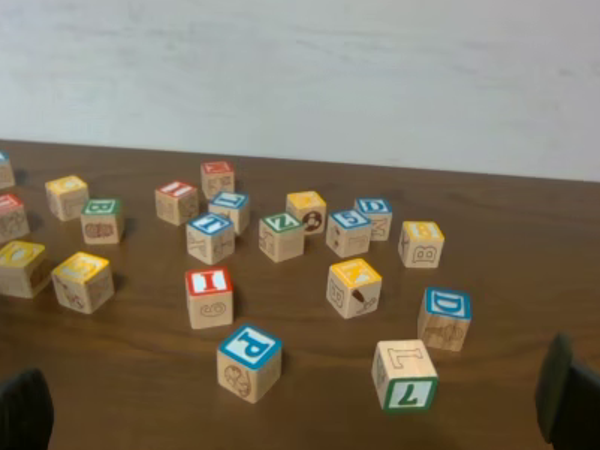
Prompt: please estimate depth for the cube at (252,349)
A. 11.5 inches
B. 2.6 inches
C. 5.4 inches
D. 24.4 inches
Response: A.

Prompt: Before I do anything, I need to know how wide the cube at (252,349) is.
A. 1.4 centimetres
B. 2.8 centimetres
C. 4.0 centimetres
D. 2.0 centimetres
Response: C.

